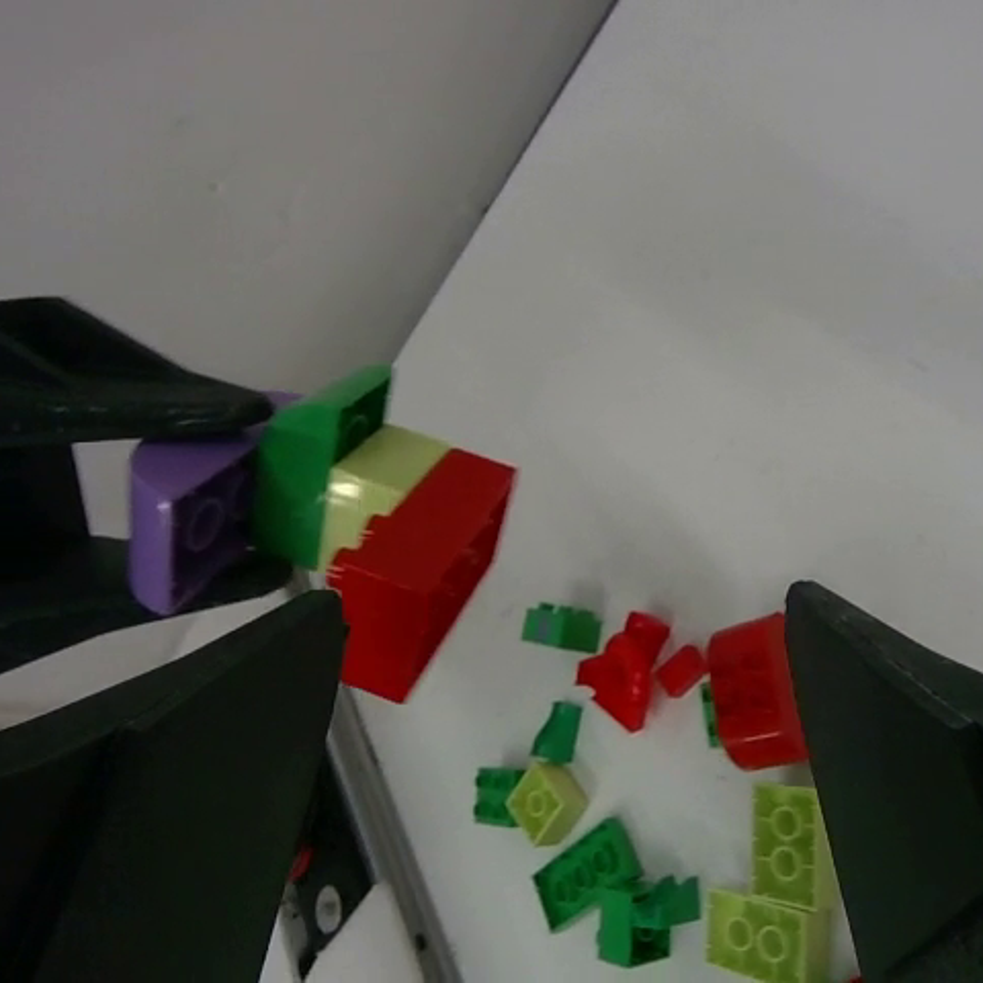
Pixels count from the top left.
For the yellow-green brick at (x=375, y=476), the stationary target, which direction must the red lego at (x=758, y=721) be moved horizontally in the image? left
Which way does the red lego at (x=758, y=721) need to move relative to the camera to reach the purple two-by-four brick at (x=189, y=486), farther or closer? closer
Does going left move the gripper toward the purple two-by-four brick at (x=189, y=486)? yes
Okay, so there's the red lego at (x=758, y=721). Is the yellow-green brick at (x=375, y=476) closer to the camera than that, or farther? closer
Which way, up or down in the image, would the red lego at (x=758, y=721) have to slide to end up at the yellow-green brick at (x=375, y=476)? up
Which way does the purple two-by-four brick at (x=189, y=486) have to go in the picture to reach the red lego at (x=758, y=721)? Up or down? down
